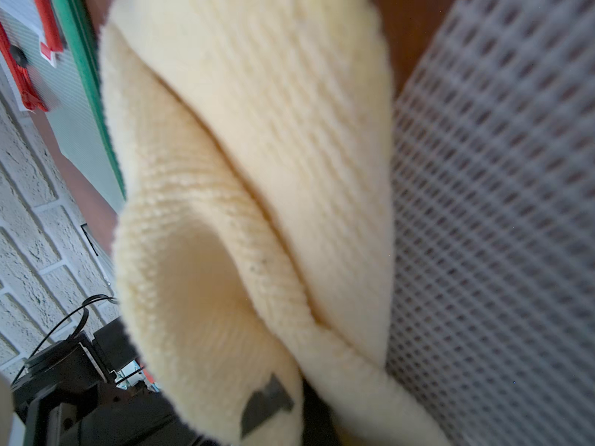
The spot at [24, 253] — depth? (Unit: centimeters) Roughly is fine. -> 49 centimeters
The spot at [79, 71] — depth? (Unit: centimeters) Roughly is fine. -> 12 centimeters
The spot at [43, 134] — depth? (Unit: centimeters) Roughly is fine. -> 34 centimeters
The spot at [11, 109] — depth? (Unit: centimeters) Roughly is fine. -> 42 centimeters
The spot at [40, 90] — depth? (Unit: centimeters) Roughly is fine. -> 22 centimeters
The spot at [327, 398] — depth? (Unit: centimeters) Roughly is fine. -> 7 centimeters
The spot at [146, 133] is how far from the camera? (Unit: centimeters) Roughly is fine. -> 5 centimeters
